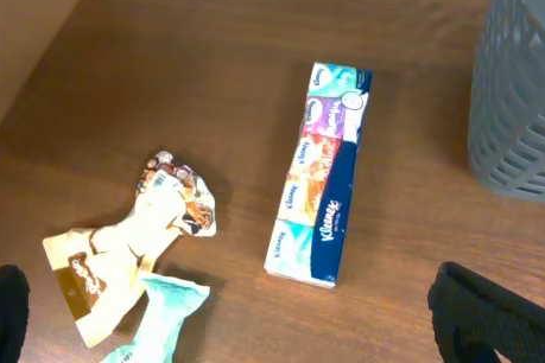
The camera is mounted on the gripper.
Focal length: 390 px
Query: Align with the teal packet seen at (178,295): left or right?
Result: left
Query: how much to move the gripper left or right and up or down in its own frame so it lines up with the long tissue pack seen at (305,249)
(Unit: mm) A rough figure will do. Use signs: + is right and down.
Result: (63, 193)
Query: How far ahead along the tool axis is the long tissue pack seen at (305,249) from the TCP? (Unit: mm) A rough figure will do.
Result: 240
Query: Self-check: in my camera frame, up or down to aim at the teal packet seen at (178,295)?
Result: down
